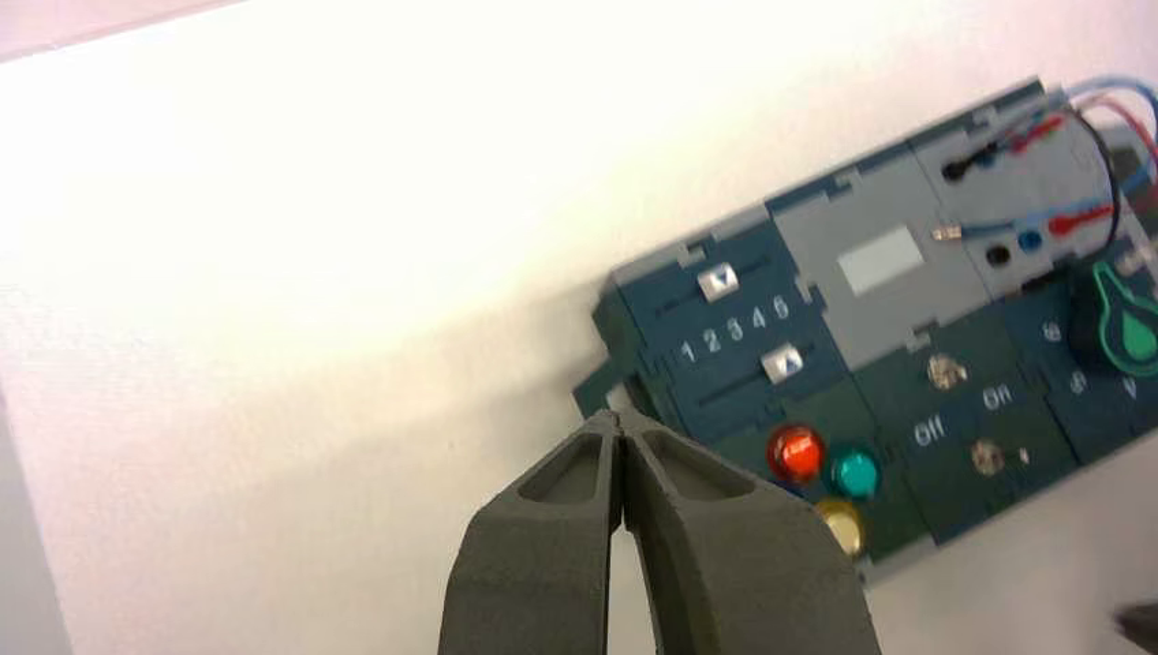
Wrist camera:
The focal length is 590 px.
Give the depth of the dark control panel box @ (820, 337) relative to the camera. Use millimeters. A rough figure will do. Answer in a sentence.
The depth is 335 millimetres.
